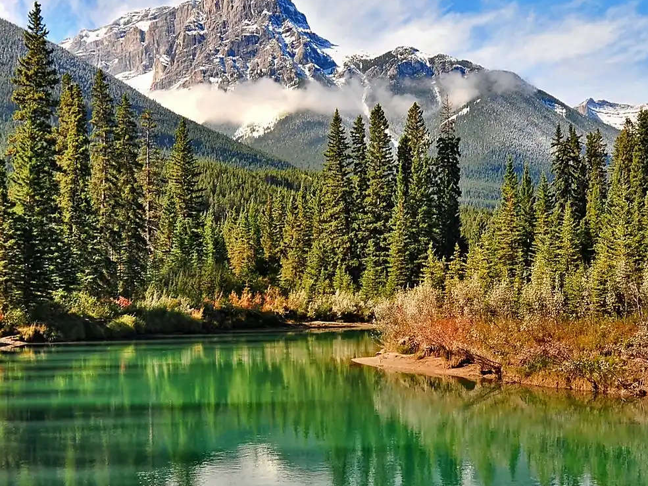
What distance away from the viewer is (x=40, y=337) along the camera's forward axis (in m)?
55.5

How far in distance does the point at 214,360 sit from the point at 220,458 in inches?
985

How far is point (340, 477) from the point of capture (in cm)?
1997

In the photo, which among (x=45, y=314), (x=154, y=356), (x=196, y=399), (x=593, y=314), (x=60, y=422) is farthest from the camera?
(x=45, y=314)

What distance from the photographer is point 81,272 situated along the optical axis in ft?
208

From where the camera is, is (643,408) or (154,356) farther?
(154,356)

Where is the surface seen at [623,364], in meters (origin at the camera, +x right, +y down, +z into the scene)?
(11.46, 4.64, 32.56)

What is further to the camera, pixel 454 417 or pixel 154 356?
pixel 154 356

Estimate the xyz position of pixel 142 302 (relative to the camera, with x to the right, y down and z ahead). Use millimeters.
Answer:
(-14733, 4845, 66231)

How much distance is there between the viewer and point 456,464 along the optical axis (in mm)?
21816

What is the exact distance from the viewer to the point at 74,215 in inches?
2509

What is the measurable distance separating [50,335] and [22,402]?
28.5 meters

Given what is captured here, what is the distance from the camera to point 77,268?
6212 centimetres

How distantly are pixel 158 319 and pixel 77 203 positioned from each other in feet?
37.2

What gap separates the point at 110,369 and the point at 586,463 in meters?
25.5

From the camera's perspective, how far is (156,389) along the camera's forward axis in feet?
112

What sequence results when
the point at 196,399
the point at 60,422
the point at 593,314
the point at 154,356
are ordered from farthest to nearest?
the point at 154,356
the point at 593,314
the point at 196,399
the point at 60,422

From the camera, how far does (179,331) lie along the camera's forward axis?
68032 mm

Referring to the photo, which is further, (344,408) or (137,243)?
(137,243)

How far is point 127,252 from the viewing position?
7071 centimetres

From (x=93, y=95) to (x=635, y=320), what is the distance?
5496 centimetres

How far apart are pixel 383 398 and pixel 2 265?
31728 millimetres

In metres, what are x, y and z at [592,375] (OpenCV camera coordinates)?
(10.46, 5.20, 33.16)
